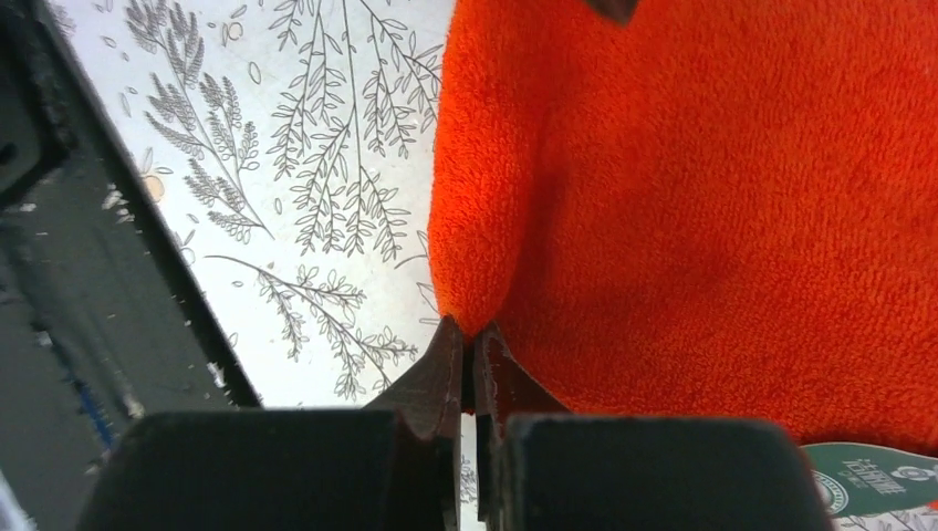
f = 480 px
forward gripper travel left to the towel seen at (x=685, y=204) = 0.7in
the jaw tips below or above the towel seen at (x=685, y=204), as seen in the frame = below
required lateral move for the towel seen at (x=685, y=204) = right
